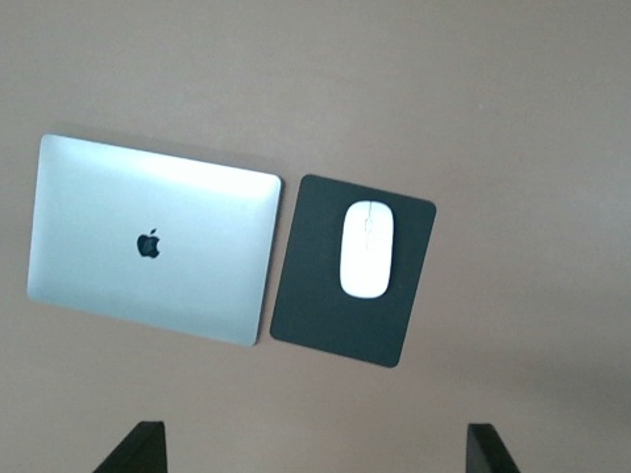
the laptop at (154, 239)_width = 8.3 inches
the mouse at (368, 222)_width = 2.3 inches
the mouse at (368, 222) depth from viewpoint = 23.1 inches
